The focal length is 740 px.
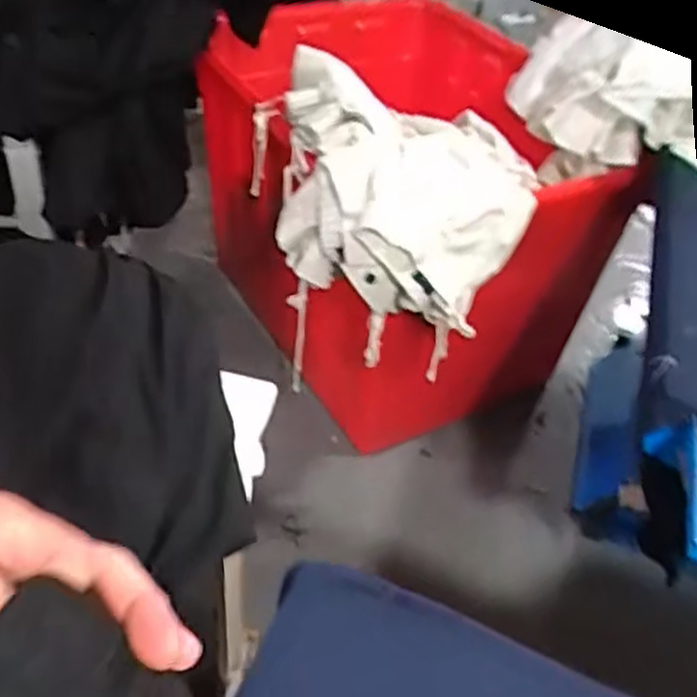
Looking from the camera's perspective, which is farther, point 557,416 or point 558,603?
point 557,416

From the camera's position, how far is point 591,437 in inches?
71.25

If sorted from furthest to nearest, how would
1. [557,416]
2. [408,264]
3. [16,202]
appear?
[557,416] → [16,202] → [408,264]

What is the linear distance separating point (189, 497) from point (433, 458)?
1048mm

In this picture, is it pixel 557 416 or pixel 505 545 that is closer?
pixel 505 545

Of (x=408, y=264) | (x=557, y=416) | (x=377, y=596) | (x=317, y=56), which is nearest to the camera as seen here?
(x=377, y=596)

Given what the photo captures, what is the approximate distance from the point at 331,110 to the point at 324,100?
85 millimetres

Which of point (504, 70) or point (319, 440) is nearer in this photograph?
point (319, 440)

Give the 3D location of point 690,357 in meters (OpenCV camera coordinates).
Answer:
(0.361, 0.010, 0.785)

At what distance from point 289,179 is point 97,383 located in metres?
0.721

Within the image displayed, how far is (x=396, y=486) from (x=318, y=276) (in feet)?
1.871

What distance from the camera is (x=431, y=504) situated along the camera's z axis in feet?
5.161

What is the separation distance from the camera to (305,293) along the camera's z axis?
128.8 centimetres

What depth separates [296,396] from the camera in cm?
151.8

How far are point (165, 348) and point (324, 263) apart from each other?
513 mm

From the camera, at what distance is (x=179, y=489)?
64.2 centimetres

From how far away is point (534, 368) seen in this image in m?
1.773

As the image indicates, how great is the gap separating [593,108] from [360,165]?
0.513 m

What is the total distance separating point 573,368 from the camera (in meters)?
1.904

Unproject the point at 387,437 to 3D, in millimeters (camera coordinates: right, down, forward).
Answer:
(85, 194, 1619)

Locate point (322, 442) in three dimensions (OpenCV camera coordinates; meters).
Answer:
(-0.054, 0.199, 1.576)

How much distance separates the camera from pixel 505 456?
165.0 cm

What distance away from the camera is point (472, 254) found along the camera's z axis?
1.108 meters
